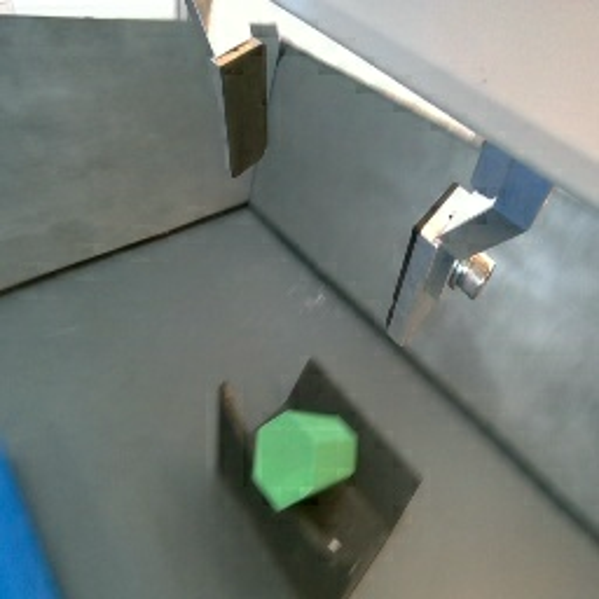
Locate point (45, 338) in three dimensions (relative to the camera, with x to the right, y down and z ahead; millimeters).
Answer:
(-234, 26, 345)

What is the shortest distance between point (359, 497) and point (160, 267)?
0.967 feet

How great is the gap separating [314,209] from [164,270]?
202 millimetres

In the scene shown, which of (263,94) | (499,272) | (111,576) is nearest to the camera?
(263,94)

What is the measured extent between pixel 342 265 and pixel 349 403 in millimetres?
181

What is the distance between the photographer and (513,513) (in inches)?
12.35

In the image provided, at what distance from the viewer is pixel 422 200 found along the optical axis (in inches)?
17.20

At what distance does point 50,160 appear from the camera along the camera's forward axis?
39.4 centimetres

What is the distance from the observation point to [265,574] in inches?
9.97

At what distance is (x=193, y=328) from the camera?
0.384 meters

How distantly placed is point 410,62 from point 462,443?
34.2 cm

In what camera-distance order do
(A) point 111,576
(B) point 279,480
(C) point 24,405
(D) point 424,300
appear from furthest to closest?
1. (C) point 24,405
2. (A) point 111,576
3. (B) point 279,480
4. (D) point 424,300

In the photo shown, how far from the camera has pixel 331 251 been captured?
0.471m

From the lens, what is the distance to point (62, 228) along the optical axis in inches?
15.65

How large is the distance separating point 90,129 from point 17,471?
0.948 ft

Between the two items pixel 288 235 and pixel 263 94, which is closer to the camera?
pixel 263 94

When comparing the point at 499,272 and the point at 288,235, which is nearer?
the point at 499,272

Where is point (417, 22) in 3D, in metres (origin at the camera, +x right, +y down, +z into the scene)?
(0.024, -0.040, 0.069)

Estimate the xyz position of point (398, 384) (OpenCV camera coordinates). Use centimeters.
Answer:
(11.2, 6.5, 38.5)

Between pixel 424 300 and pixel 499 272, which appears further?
pixel 499 272

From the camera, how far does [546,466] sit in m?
0.333

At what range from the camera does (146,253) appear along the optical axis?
446mm

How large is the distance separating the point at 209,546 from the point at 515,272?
351 mm
